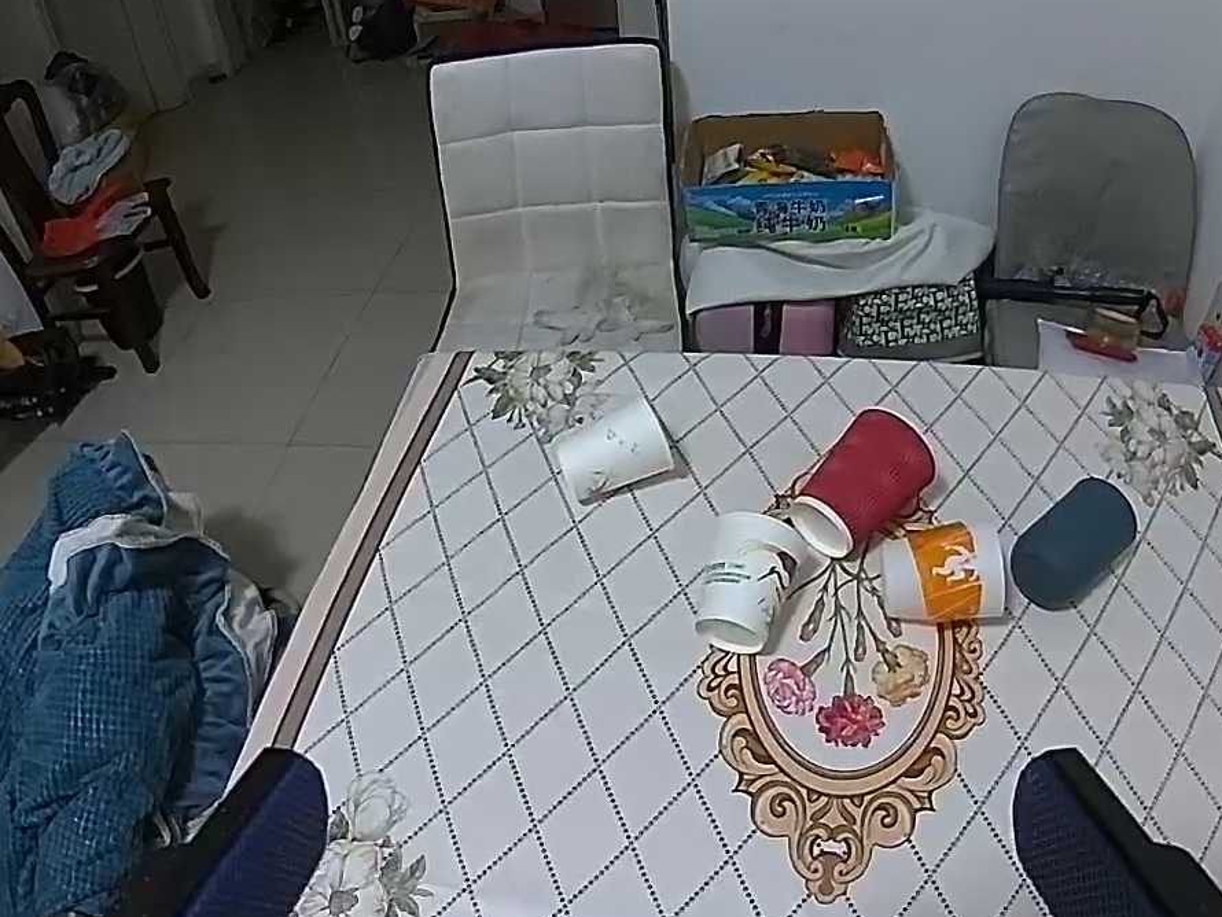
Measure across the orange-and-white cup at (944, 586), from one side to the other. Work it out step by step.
True size ~ 7.3 cm
Edges: (940, 525), (947, 622)
Size in pixels = sqrt((947 - 940)**2 + (622 - 525)**2) = 97 px
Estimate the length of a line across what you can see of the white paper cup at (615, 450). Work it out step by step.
True size ~ 9.5 cm
Edges: (563, 477), (662, 427)
Size in pixels = sqrt((662 - 563)**2 + (477 - 427)**2) = 111 px
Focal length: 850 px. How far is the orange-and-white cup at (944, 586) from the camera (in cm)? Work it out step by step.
Distance = focal length * true size / size in pixels = 850 * 7.3 / 97 = 64.0 cm
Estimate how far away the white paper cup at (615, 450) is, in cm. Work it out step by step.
Distance = focal length * true size / size in pixels = 850 * 9.5 / 111 = 72.7 cm
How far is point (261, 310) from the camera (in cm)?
225.0
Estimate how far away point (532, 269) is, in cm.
146.9
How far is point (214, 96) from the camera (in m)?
3.66
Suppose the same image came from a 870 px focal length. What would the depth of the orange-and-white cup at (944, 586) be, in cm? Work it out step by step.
Distance = focal length * true size / size in pixels = 870 * 7.3 / 97 = 65.5 cm
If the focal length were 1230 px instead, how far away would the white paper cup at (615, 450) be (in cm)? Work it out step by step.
Distance = focal length * true size / size in pixels = 1230 * 9.5 / 111 = 105.3 cm
